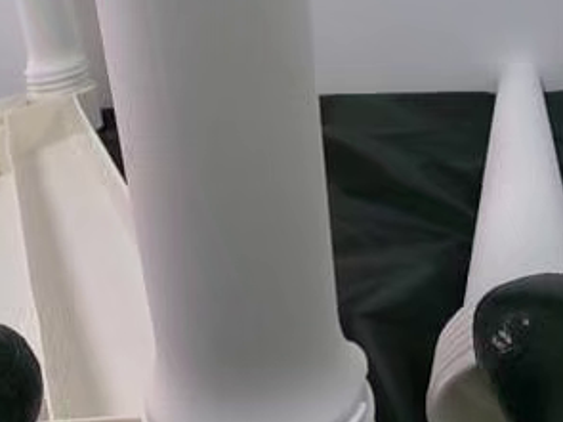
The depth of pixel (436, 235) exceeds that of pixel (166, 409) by 21.1 centimetres.
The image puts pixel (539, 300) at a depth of 9.5 centimetres.
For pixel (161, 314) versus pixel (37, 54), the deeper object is pixel (37, 54).
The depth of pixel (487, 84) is 49.1 centimetres.
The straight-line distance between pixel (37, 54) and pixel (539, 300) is 52.7 centimetres.
